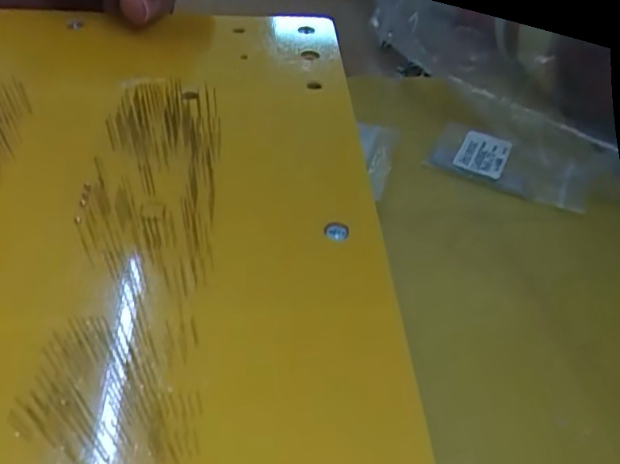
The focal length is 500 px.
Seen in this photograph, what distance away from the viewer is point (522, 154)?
222 millimetres

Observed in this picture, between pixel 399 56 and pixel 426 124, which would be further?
pixel 399 56

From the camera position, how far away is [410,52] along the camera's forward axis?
11.65 inches

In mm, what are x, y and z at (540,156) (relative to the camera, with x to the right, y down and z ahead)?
(99, -33, 216)

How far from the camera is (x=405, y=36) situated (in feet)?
0.96

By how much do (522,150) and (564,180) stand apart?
0.02 meters

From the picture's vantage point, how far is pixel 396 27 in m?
0.30

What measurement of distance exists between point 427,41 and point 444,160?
4.08 inches

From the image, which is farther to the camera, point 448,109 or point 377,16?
point 377,16

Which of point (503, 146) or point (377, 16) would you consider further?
point (377, 16)

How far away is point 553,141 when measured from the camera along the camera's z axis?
8.71 inches

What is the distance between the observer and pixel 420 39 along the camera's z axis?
0.29 m

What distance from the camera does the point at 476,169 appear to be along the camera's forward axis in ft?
0.70

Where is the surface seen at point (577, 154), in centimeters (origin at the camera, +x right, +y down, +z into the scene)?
(11.6, -3.3, 21.8)

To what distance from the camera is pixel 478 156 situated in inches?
8.74

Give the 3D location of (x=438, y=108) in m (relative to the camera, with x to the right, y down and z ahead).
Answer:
(0.064, -0.062, 0.251)

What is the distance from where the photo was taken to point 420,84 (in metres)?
0.28

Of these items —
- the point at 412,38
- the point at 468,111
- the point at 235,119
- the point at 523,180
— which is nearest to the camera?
the point at 235,119

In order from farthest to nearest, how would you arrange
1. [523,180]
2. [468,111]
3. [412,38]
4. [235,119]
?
[412,38]
[468,111]
[523,180]
[235,119]

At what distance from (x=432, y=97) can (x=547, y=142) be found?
65mm

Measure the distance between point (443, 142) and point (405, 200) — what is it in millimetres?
46

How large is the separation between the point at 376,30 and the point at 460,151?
12.7 centimetres

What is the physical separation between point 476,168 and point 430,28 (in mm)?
108
